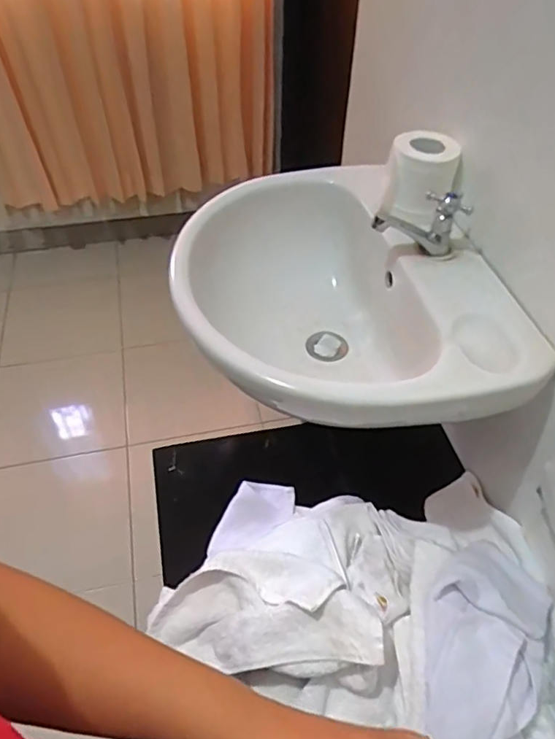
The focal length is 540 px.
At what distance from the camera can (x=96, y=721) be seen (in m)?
0.328

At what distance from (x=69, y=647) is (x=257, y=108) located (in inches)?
74.17

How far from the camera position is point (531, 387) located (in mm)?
611

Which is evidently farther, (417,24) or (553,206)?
(417,24)

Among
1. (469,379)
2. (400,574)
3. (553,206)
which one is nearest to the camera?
(469,379)

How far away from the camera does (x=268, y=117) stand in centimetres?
194.8

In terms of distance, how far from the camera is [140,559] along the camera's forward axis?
158.5 cm

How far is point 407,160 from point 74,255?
1676 mm

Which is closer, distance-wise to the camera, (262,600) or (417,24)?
(262,600)

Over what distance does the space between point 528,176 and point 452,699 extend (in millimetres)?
641

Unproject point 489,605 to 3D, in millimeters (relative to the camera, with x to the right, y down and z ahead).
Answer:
(235, 262, 603)

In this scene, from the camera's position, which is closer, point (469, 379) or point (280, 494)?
point (469, 379)

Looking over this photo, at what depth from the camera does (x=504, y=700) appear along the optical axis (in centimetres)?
54.9

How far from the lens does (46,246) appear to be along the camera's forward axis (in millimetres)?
2113

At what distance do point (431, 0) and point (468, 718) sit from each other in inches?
46.71

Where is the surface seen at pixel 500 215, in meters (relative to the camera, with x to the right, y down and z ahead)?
(0.311, -0.214, 0.757)

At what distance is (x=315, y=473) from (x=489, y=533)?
294mm

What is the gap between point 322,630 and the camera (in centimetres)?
55.9

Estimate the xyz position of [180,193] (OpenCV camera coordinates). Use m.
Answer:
(-0.355, -0.641, 1.981)

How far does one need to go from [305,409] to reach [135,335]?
53.82 inches

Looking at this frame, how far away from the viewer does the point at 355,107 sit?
46.22 inches

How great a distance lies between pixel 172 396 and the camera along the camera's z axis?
2.158m

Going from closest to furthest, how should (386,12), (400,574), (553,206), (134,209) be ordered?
(400,574) < (553,206) < (386,12) < (134,209)
